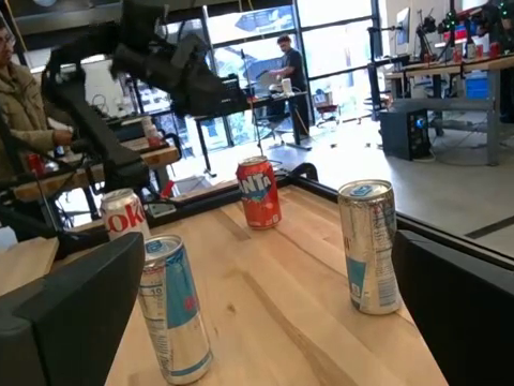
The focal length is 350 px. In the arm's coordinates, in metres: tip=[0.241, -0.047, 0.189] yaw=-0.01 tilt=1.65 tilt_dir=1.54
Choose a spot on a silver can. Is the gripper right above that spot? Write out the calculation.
Silver can: pixel (365, 196)
Spot straight below the gripper: below the picture
Offset right in the picture ≈ 0.095 m
Offset up in the picture ≈ 0.213 m
Picture right, in the arm's axes = (cos(yaw), sin(yaw)) = (cos(-0.01), sin(-0.01)) = (1.000, -0.010)
Picture up, in the arm's axes = (-sin(yaw), cos(yaw)) = (0.010, 1.000)
Move = offset right * picture right + offset up * picture up = 0.095 * (1.000, -0.010) + 0.213 * (0.010, 1.000) = (0.097, 0.212) m
Goal = tip + move = (0.241, -0.047) + (0.097, 0.212) = (0.338, 0.165) m
Distance to move = sqrt(0.097^2 + 0.212^2) = 0.233 m
Lined up (within 0.02 m)? 0.233 >= 0.02, so no
